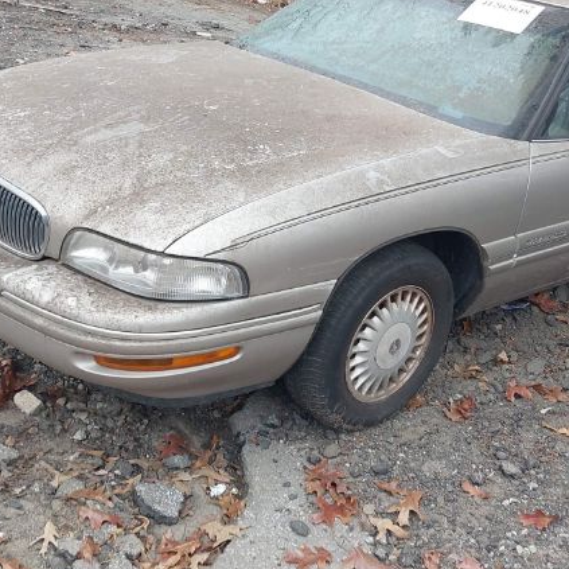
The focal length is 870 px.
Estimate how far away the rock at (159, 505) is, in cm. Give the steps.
Edges: (134, 501), (184, 501)
Actual size ≈ 16.6 cm
Size in pixels = 184 − 134 = 50 px
Distance = focal length × actual size ÷ size in pixels = 870 × 16.6 ÷ 50 = 288.8 cm
